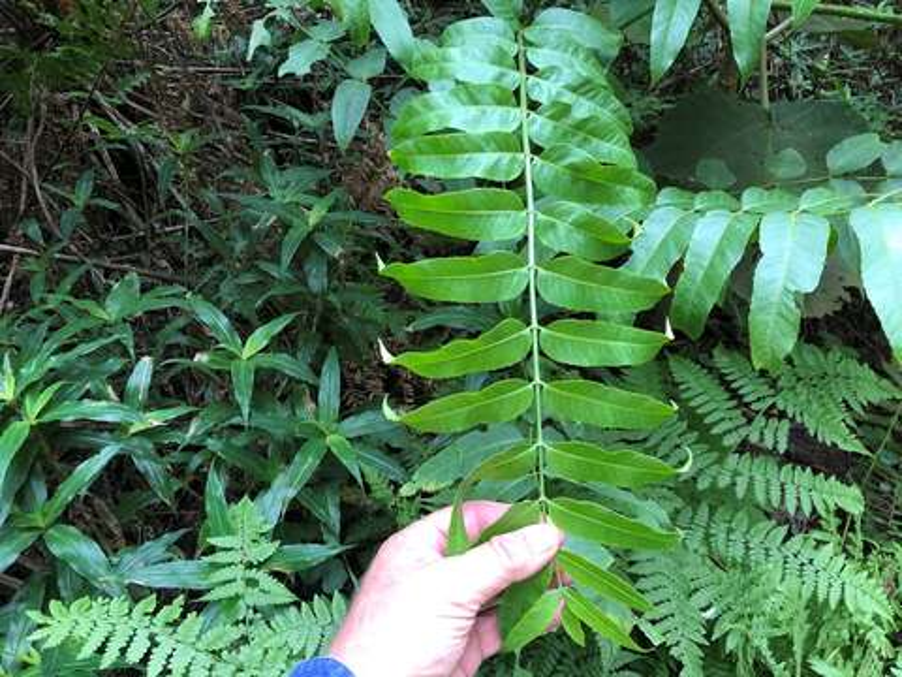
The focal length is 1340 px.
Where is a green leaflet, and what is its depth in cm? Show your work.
Pixel: (784, 283)
Opposite edges: (763, 367), (801, 213)
Size in the image = √((801 - 763)² + (367 - 213)²) = 159 px
Real size ≈ 8.8 cm
Distance from the camera = focal length · real size / size in the image = 1340 · 8.8 / 159 = 74.2 cm
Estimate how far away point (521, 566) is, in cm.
74.9
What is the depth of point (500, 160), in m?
0.78
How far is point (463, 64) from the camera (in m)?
0.82
